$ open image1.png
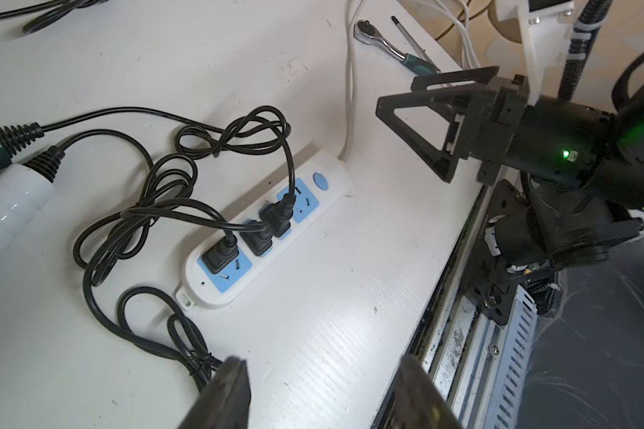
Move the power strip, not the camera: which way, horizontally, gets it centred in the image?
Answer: right
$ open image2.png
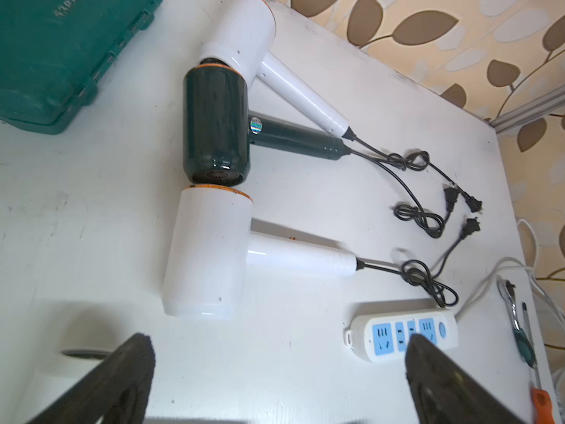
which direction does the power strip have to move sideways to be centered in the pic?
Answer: left
